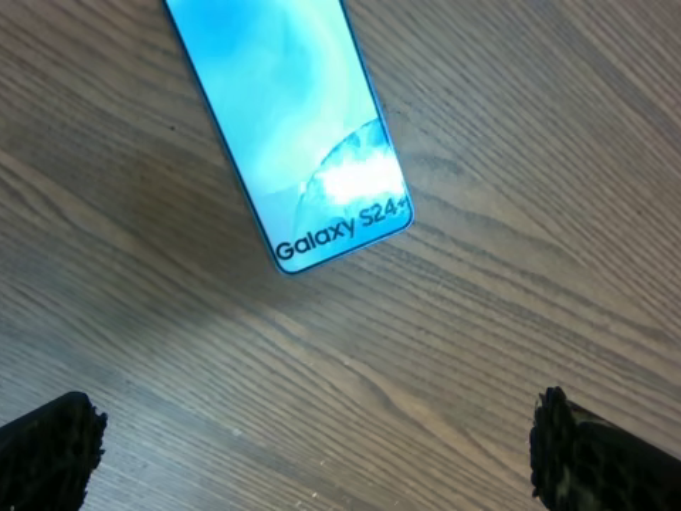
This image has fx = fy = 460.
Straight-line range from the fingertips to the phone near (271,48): 171 mm.
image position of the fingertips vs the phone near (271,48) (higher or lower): Lower.
